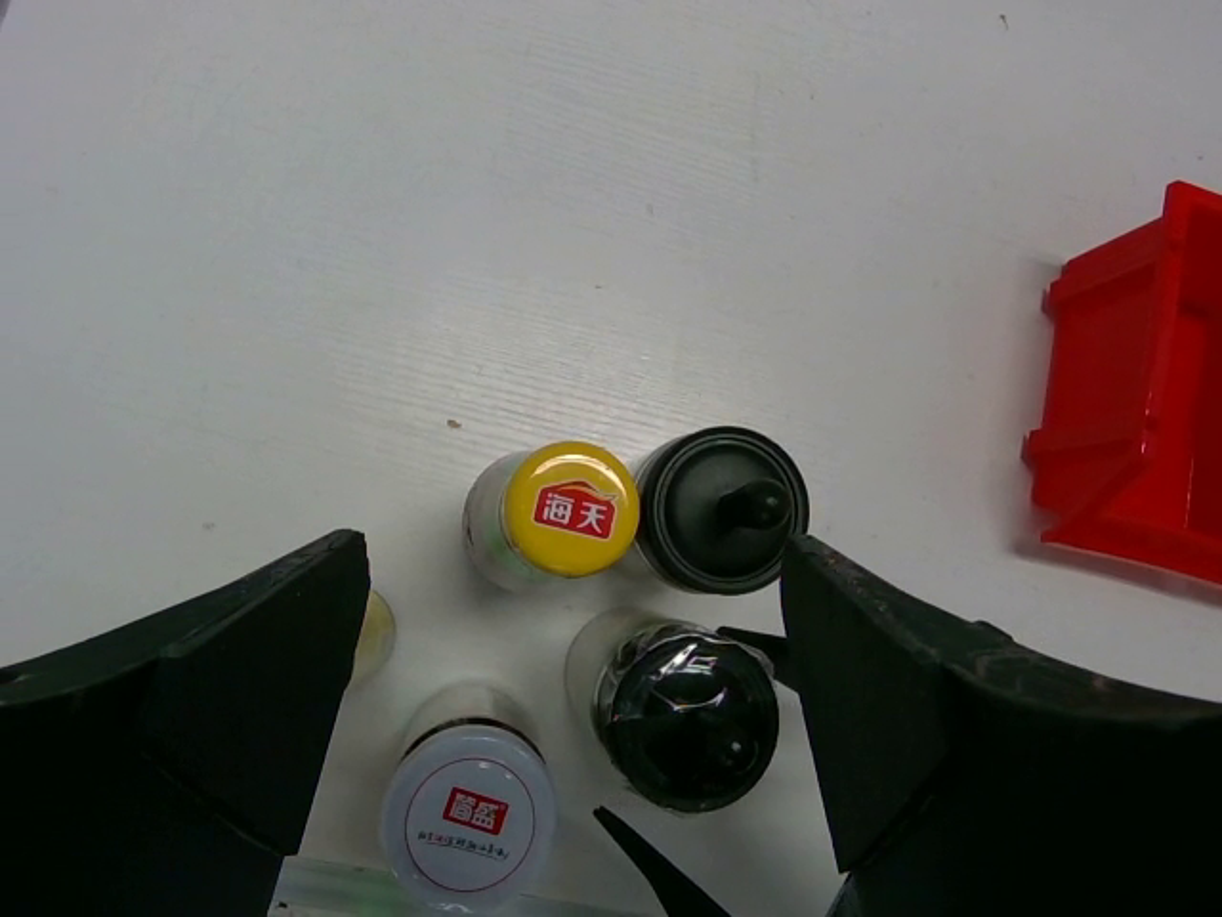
What does the yellow cap measure across? Tell me briefly.
The breadth of the yellow cap is about 0.032 metres.
Camera-to-yellow cap range? Use a full sentence.
In camera coordinates, the yellow cap has a depth of 0.178 metres.
